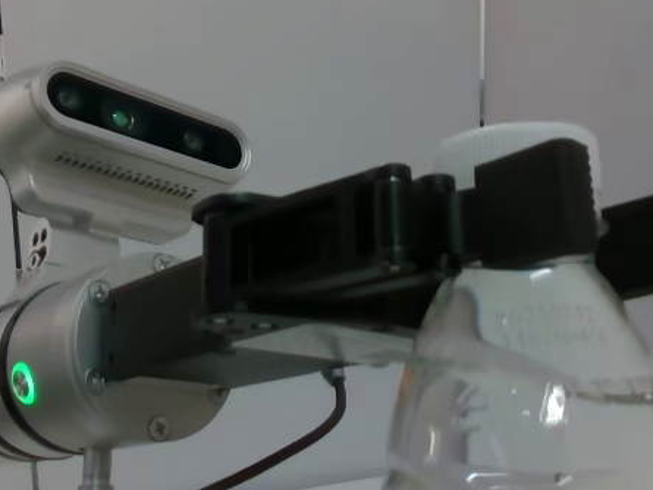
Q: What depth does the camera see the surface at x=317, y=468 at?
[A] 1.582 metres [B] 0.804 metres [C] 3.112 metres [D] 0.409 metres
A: [B]
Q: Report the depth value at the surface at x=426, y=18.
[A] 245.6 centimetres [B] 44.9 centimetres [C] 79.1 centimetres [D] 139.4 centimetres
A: [C]
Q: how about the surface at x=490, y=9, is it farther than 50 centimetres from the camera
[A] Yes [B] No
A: [A]
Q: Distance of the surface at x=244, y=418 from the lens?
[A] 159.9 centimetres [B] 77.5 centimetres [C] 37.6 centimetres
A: [B]
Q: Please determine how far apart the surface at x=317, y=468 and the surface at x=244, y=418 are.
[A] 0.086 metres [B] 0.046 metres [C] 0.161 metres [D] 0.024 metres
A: [A]
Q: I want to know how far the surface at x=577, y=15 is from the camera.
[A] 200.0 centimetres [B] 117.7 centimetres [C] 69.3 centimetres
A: [C]
